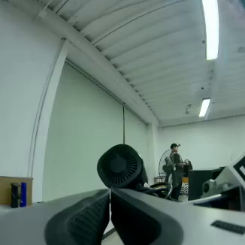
Would a 4 centimetres slot accommodate the dryer located at (122, 167) widthwise? (yes/no)
Answer: no
How far away from the viewer does the dryer located at (122, 167) sit? No need to be exact. Spell it out.
Answer: sixteen centimetres
